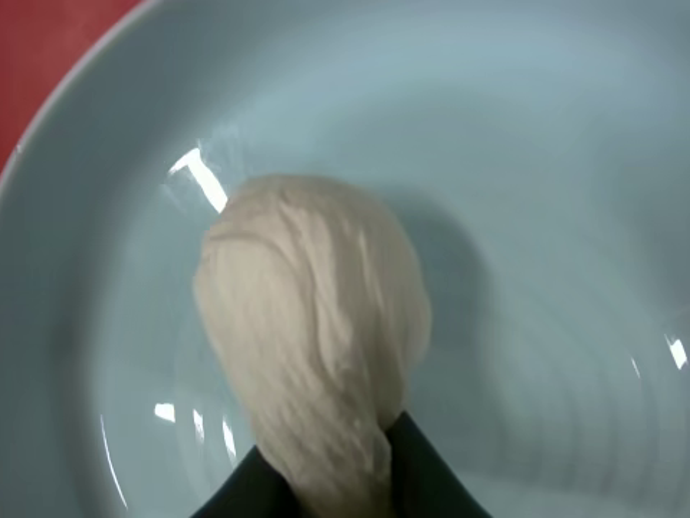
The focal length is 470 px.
Query: If I'm looking through this camera, how far away is the point at (x=6, y=409)?
1) 10 centimeters 2) 24 centimeters 3) 38 centimeters 4) 15 centimeters
Result: 1) 10 centimeters
Query: Compute the depth of the point at (x=396, y=314) in camera coordinates.
1) 23 centimeters 2) 8 centimeters 3) 14 centimeters
Result: 2) 8 centimeters
Query: Looking at this photo, what's the depth of the point at (x=660, y=160)?
1) 8 centimeters 2) 6 centimeters
Result: 1) 8 centimeters
Query: Tell me which of the point at (x=177, y=443) and the point at (x=482, y=186) is more distant from the lens.
1) the point at (x=177, y=443) 2) the point at (x=482, y=186)
Result: 1) the point at (x=177, y=443)
Query: What is the distance between the camera and the point at (x=434, y=413)?
1) 5 centimeters 2) 10 centimeters
Result: 2) 10 centimeters
